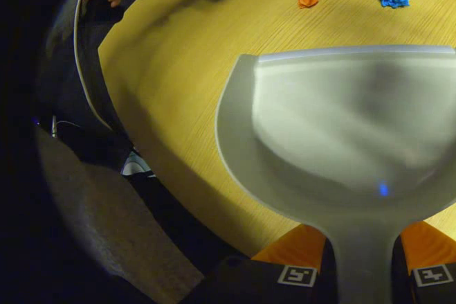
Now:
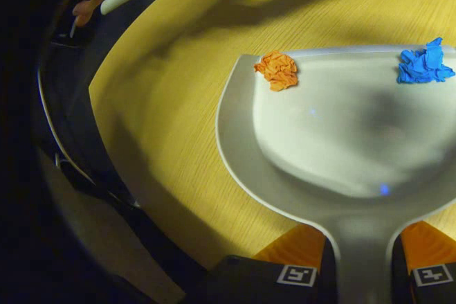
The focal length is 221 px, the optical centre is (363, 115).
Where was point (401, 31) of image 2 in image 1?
[411, 30]
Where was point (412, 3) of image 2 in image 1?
[427, 2]
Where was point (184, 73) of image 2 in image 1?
[199, 46]
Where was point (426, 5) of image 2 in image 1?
[440, 6]
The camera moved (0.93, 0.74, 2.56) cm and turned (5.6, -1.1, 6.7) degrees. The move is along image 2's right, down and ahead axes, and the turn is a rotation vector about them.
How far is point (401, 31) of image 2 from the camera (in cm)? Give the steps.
In image 1: (411, 30)
Lens distortion: too large to triangulate
Depth ≈ 24.6 cm
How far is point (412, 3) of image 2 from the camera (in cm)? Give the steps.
In image 1: (427, 2)
Lens distortion: too large to triangulate
Depth ≈ 26.4 cm
